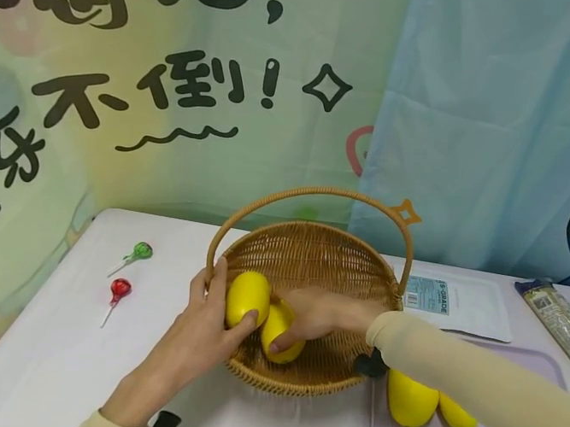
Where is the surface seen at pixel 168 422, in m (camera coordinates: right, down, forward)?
(-0.120, 0.244, 0.460)

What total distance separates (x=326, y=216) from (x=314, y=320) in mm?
362

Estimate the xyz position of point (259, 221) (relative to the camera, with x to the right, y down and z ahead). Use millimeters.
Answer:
(-45, 16, 795)

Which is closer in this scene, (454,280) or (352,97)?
(352,97)

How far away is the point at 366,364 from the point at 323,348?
0.579 ft

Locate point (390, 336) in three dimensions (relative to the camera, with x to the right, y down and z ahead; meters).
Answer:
(0.104, 0.136, 0.407)

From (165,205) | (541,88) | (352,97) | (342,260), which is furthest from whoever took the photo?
(165,205)

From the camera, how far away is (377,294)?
619mm

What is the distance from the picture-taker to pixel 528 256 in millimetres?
783

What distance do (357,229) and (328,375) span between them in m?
0.321

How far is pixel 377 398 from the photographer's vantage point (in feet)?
1.842

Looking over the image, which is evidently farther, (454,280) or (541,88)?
(454,280)

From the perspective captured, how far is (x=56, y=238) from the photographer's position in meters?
0.682

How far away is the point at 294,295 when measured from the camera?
519 mm

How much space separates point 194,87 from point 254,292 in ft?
1.149

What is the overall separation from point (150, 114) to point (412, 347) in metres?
0.528

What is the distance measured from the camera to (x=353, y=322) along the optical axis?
1.438 ft

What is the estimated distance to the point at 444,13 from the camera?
48.2 centimetres

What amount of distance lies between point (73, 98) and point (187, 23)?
0.188 meters

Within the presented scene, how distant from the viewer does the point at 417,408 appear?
52.5cm

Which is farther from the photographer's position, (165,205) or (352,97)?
(165,205)

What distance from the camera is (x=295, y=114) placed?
2.115 feet

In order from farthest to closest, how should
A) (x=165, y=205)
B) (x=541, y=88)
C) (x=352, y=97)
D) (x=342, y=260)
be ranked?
(x=165, y=205) > (x=342, y=260) > (x=352, y=97) > (x=541, y=88)
